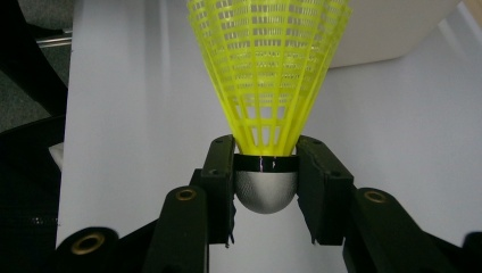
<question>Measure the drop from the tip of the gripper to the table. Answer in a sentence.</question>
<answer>The drop is 0.134 metres.</answer>
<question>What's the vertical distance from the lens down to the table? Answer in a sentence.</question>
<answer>The camera is at 0.243 metres.</answer>
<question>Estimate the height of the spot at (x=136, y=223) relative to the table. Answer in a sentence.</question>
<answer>Its height is 0.000 metres.</answer>
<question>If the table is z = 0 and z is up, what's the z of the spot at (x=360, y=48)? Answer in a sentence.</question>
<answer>Its height is 0.041 metres.</answer>
